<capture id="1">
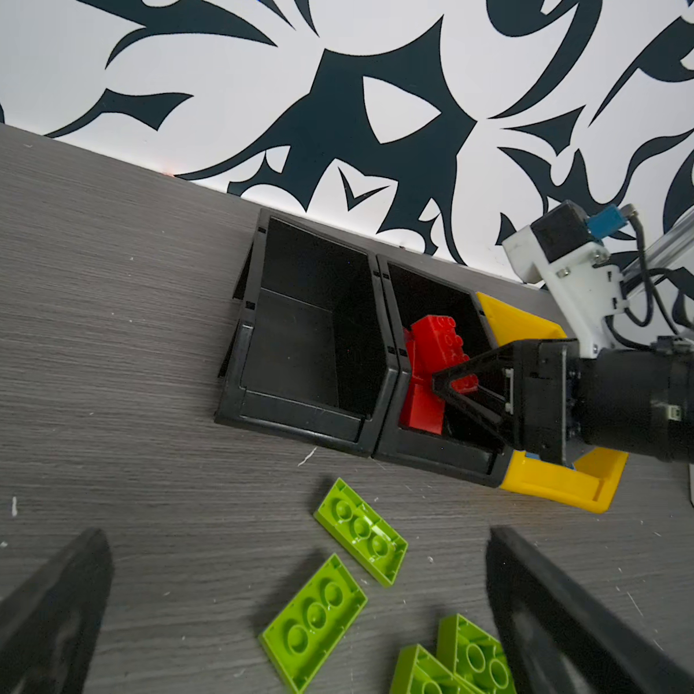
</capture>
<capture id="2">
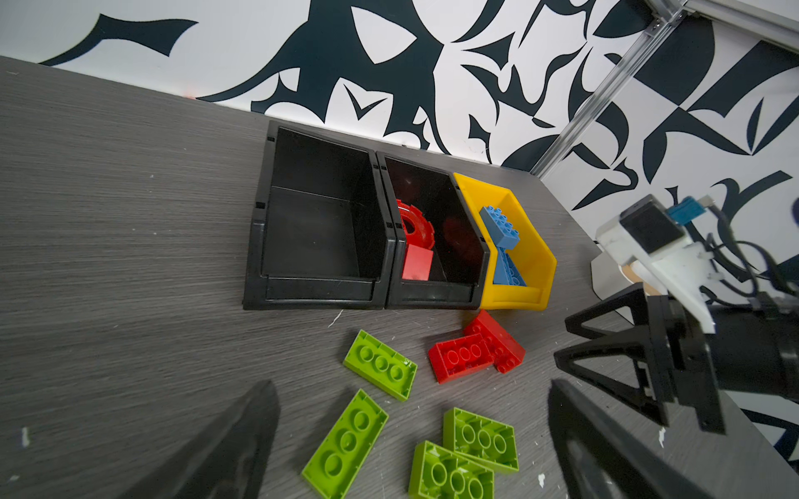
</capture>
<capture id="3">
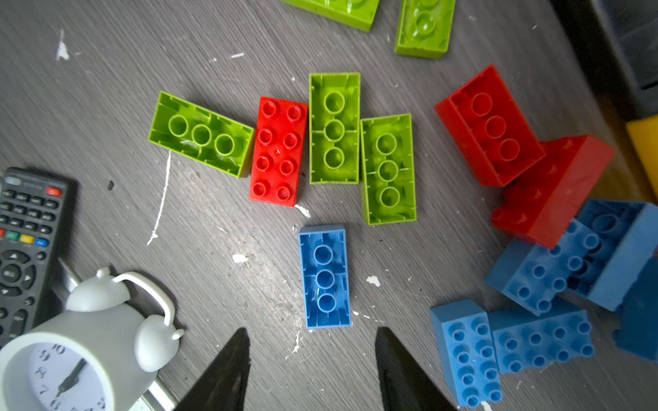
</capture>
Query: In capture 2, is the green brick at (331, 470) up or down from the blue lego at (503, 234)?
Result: Down
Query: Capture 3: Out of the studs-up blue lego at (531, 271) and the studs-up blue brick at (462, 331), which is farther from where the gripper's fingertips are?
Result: The studs-up blue lego
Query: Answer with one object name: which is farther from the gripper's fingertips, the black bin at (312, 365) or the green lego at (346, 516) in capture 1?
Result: The black bin
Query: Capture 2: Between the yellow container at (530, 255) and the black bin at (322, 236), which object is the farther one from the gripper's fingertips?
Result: The yellow container
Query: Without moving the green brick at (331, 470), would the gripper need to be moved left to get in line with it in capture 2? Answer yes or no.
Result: Yes
